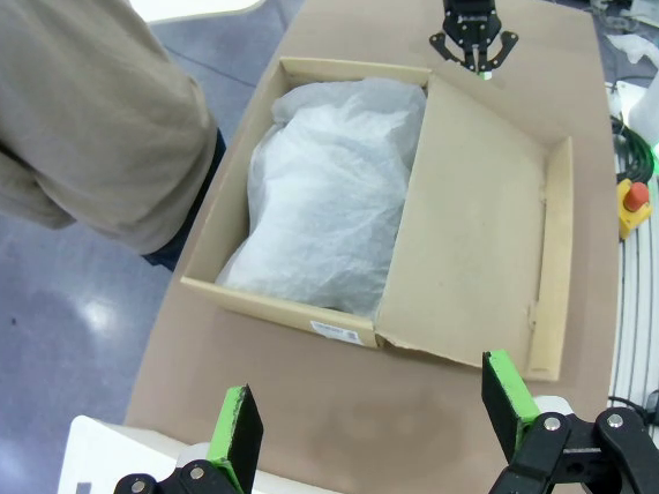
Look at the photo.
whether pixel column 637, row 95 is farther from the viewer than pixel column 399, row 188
yes

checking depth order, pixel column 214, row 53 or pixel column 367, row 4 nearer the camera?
The nearer one is pixel column 367, row 4.

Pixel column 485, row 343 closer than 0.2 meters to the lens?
no

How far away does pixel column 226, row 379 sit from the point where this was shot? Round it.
About 0.50 meters.

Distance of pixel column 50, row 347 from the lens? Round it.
Estimated at 1.67 meters.

